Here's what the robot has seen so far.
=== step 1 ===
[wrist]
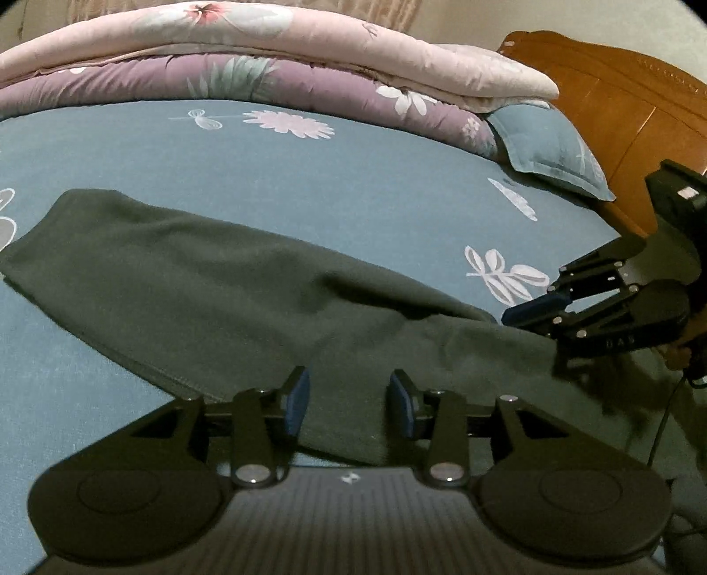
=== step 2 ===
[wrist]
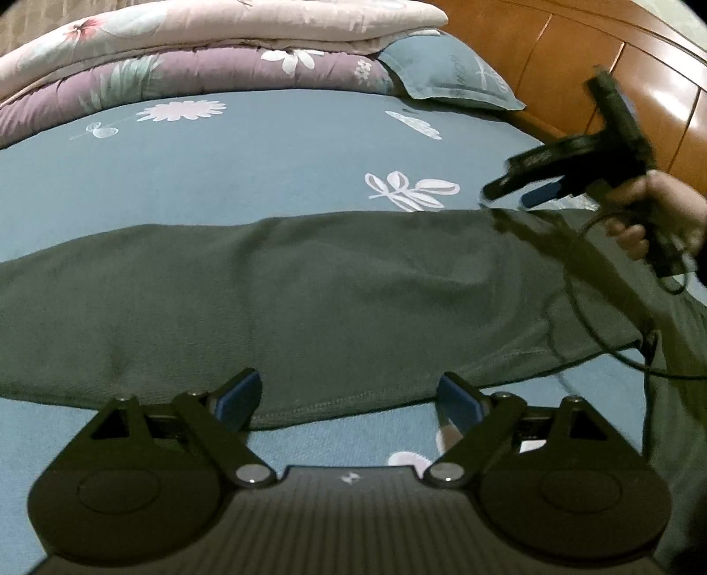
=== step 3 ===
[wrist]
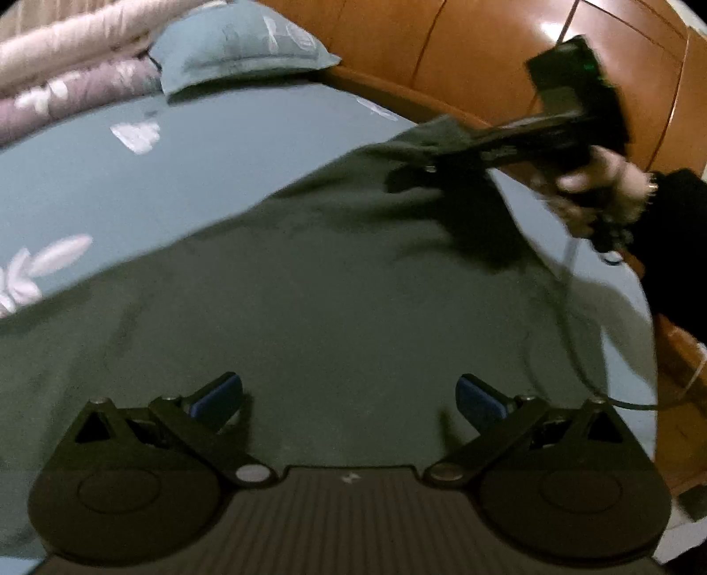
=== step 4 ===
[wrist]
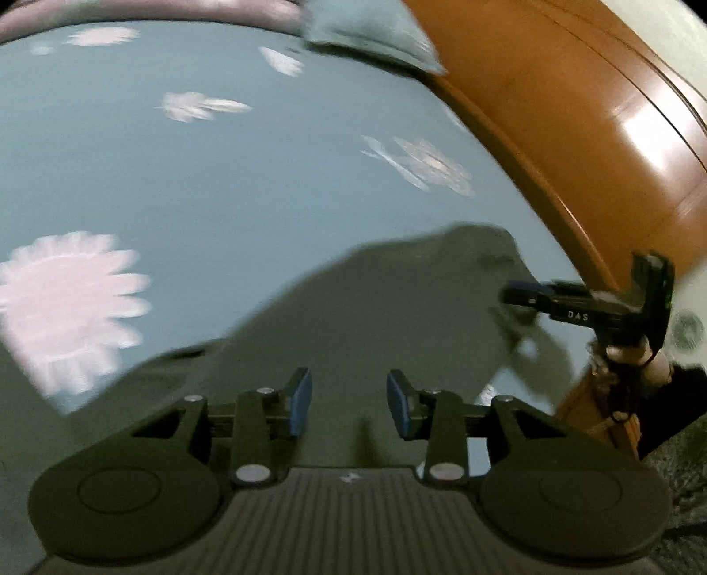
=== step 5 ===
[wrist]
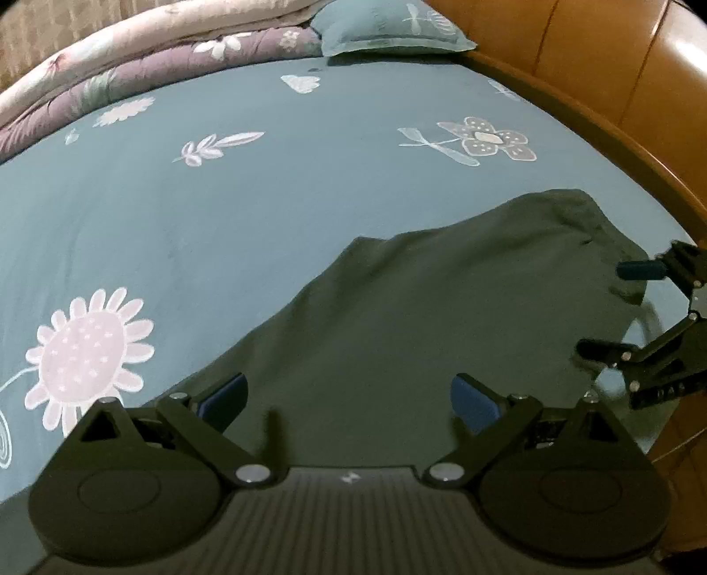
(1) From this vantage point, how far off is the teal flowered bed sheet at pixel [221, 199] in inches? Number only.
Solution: 12.4
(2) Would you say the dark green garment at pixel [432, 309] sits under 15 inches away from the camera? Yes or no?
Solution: yes
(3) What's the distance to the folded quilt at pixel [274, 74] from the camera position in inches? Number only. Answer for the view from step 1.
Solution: 20.0
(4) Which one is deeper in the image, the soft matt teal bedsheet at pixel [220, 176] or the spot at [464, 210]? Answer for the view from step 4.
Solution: spot at [464, 210]
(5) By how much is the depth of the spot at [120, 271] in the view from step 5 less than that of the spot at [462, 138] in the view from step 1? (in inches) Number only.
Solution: 16.4
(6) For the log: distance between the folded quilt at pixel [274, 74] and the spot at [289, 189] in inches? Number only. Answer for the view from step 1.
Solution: 15.4
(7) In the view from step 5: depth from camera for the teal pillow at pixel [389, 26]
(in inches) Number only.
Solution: 23.9
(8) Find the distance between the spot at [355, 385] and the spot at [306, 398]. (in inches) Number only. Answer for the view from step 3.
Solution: 1.2
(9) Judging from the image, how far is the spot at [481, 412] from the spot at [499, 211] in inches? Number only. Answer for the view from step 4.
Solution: 22.9
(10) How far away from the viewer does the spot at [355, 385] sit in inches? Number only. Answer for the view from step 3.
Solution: 7.3
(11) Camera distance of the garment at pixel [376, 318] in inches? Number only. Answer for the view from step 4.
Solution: 11.4
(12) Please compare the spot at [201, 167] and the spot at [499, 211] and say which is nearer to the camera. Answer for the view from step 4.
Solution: spot at [201, 167]
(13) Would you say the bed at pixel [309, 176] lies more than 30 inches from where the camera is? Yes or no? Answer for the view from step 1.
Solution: no
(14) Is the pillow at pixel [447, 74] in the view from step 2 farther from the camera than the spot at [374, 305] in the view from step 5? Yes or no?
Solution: yes
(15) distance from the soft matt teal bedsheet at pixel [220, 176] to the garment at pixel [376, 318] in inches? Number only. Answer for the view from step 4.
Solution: 8.3
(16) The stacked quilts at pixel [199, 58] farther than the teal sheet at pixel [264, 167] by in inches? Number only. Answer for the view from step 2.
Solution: 6.5
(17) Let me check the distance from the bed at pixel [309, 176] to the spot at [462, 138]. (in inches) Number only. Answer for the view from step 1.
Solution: 20.3
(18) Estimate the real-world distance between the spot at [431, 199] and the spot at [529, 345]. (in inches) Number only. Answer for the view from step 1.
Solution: 9.6
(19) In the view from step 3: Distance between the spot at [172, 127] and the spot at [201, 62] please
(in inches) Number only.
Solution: 8.5
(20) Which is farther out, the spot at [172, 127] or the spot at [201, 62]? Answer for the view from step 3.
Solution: spot at [201, 62]
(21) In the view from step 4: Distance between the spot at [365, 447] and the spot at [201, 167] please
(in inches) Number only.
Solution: 11.9
